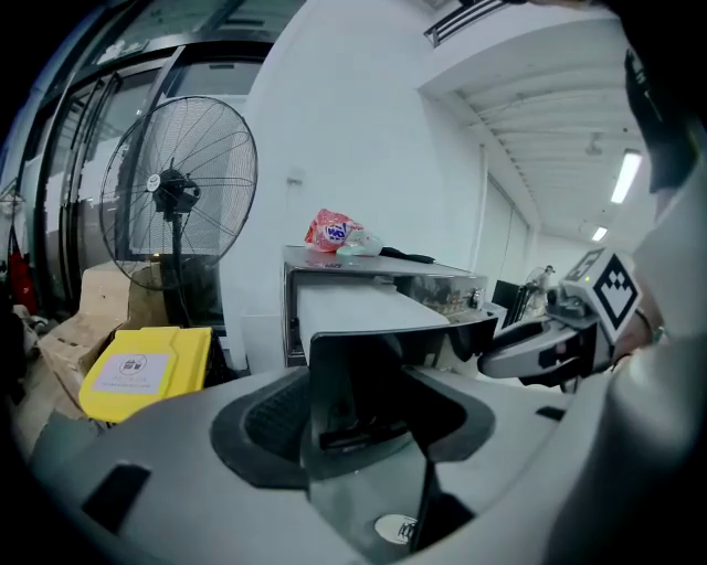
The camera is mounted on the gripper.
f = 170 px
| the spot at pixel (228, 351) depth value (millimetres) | 1043 |
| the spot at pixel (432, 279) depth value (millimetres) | 314 |
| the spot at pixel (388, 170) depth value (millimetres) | 1023 |
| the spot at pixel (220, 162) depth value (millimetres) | 601 |
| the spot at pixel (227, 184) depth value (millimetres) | 662 |
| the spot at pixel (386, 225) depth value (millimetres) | 1133 |
